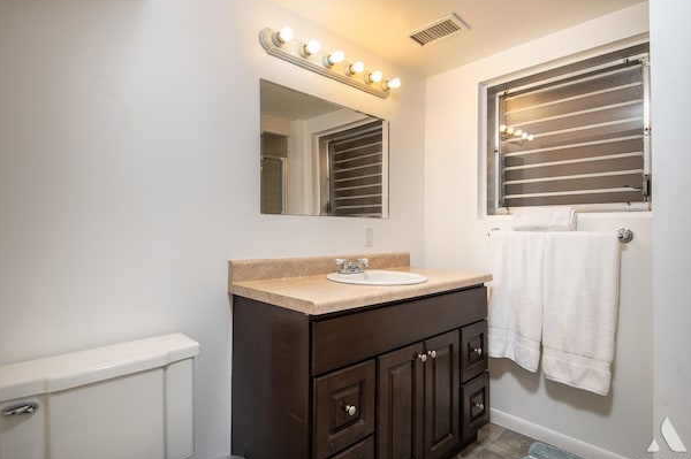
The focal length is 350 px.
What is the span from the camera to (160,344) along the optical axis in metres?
1.18

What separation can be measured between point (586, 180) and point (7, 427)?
2.44m

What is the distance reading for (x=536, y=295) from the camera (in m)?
1.84

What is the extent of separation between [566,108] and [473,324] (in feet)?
4.23

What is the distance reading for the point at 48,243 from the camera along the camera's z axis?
3.60ft

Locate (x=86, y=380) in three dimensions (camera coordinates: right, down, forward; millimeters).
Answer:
(-717, 418, 972)

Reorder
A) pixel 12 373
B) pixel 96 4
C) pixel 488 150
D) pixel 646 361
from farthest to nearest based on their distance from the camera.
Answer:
pixel 488 150
pixel 646 361
pixel 96 4
pixel 12 373

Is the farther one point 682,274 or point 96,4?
point 96,4

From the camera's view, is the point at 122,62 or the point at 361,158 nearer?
the point at 122,62

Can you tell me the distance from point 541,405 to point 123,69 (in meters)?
2.50

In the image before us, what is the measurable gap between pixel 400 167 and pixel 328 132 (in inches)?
23.8

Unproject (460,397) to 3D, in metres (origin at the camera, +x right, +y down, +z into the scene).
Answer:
(0.55, 0.81, 1.68)

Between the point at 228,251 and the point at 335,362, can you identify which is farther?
the point at 228,251

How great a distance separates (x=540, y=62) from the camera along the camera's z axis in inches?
77.0

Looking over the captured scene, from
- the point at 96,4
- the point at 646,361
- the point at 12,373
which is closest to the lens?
the point at 12,373

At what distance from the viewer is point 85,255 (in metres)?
1.16

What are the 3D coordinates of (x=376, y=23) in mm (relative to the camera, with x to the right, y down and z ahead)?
(158, -1067, 1804)

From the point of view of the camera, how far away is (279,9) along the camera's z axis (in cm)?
167

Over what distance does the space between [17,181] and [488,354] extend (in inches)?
86.6

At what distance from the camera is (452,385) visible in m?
1.63

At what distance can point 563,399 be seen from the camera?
1.84m

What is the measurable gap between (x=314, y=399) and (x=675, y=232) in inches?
45.3

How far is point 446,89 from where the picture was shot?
7.70ft
